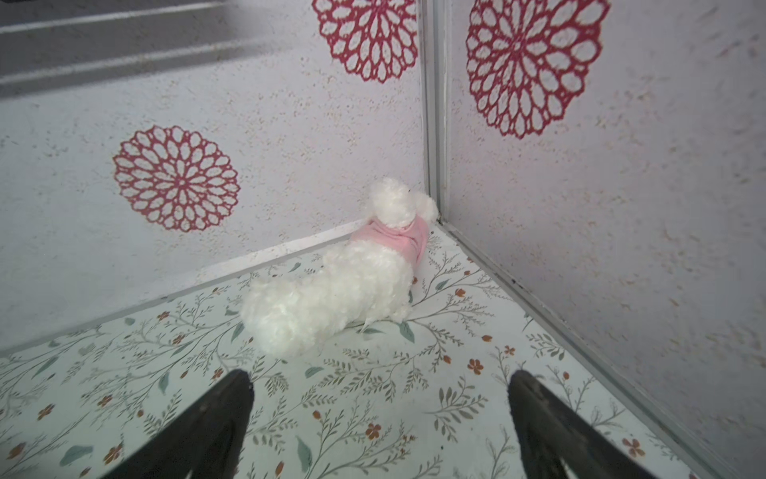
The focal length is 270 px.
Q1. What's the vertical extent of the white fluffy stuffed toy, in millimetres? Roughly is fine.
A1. 162 mm.

